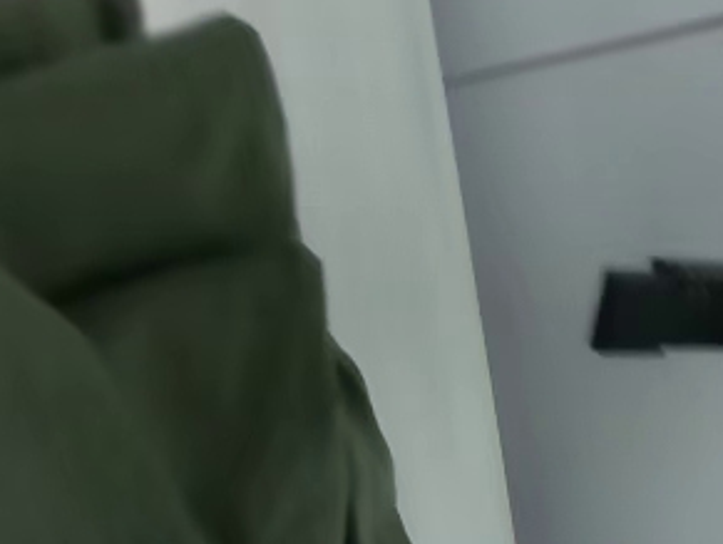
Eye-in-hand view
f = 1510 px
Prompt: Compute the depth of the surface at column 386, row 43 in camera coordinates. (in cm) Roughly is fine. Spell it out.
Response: Sixty-five centimetres

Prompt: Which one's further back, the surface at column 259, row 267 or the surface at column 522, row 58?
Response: The surface at column 522, row 58

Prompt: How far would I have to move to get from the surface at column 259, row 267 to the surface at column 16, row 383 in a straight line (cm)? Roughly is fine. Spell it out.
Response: Twelve centimetres

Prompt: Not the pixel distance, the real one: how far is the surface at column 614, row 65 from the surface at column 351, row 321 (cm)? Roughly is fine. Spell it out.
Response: Twenty-six centimetres

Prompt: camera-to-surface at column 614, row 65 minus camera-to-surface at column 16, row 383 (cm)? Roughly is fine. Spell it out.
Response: Fifty centimetres

